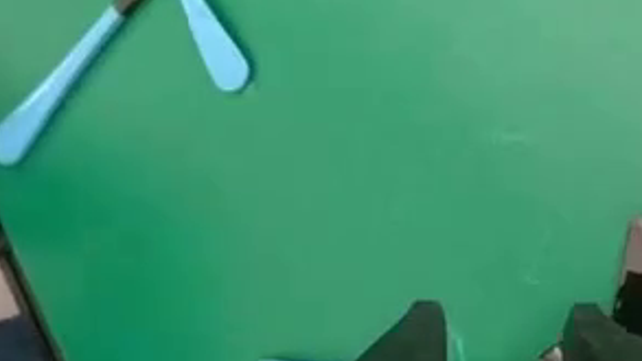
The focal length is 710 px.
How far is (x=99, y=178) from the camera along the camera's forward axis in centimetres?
36.1

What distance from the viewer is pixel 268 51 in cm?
31.6

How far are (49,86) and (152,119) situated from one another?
0.209 ft

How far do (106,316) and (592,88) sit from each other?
24.6cm

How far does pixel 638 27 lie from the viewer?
9.22 inches

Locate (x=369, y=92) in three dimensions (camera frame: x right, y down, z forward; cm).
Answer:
(2.1, -3.5, 28.8)

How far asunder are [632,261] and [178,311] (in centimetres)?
20.0

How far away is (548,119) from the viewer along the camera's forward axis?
0.248 meters

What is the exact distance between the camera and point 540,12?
0.253 meters

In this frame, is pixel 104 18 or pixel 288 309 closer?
pixel 288 309

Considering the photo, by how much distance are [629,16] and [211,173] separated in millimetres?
188

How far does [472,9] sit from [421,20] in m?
0.021

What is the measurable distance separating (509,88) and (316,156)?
0.086 metres

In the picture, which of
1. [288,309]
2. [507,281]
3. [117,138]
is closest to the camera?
[507,281]

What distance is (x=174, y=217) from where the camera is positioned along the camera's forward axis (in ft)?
1.100

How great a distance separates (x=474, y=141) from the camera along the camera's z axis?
0.863 ft

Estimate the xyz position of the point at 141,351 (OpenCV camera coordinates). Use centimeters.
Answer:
(-8.1, 7.9, 33.9)

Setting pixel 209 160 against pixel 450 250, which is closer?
pixel 450 250

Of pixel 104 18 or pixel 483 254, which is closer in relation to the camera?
pixel 483 254

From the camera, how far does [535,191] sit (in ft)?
0.816

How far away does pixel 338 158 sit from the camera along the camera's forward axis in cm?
29.4

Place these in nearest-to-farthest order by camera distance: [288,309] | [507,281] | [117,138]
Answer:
1. [507,281]
2. [288,309]
3. [117,138]

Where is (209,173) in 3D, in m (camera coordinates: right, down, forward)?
(-0.048, -0.003, 0.327)
